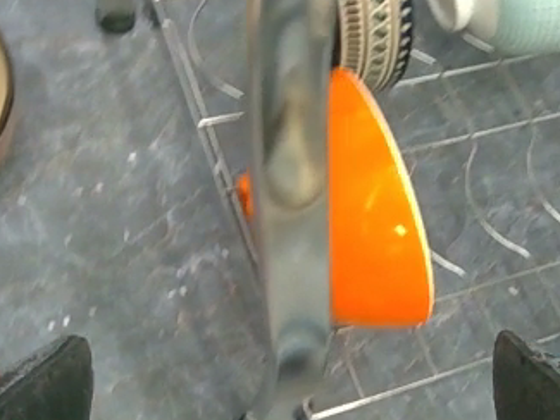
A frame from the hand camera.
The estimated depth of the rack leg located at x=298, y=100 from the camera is 17.3 cm.
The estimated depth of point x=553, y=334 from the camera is 41.2 cm.
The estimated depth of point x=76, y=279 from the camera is 38.8 cm.
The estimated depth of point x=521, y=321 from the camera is 41.3 cm.
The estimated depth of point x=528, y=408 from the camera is 12.2 cm.
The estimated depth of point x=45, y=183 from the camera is 40.8 cm.
